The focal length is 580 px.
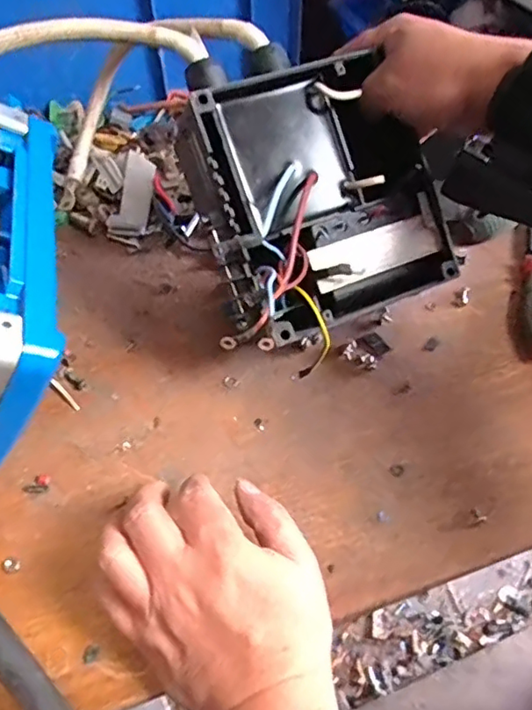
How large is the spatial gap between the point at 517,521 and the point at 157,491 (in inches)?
8.10

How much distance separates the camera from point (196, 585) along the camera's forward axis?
0.27 metres

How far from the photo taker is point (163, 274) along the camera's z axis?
463 mm

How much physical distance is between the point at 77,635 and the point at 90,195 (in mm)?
348

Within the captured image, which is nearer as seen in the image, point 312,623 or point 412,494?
point 312,623

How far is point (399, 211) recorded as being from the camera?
363 mm

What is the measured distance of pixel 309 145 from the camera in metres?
0.36

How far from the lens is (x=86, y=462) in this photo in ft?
1.20

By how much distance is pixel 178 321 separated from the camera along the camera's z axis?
1.427 ft

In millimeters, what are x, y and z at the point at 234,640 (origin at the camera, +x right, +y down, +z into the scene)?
(-14, 126, 261)

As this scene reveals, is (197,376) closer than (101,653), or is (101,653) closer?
(101,653)

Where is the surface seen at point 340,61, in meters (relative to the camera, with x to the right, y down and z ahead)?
(0.044, -0.176, 0.346)

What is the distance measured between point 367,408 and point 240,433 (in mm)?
85

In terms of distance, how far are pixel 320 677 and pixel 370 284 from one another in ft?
0.71

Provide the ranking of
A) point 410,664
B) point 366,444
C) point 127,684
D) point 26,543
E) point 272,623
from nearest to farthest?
point 272,623 < point 127,684 < point 26,543 < point 366,444 < point 410,664

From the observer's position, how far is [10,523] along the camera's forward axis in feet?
1.12

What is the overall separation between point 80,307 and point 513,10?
0.43m

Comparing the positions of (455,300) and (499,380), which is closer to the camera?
(499,380)

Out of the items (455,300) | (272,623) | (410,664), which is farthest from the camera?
(410,664)

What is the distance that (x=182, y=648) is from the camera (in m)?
0.27

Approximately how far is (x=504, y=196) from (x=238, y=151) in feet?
0.52

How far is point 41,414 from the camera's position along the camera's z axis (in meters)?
0.39

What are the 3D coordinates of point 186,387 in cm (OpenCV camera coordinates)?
(-5.4, 2.2, 39.8)
